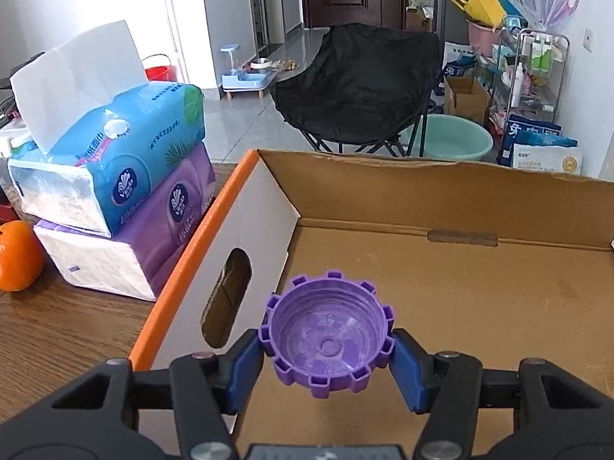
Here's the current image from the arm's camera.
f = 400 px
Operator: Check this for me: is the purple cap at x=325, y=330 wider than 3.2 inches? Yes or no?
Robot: no
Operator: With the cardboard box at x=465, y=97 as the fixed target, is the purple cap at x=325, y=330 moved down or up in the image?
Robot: up
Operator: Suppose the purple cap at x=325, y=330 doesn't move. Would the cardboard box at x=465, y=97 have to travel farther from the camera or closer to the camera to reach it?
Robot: closer
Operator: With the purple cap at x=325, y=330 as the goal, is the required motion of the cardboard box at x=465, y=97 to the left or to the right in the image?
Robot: left
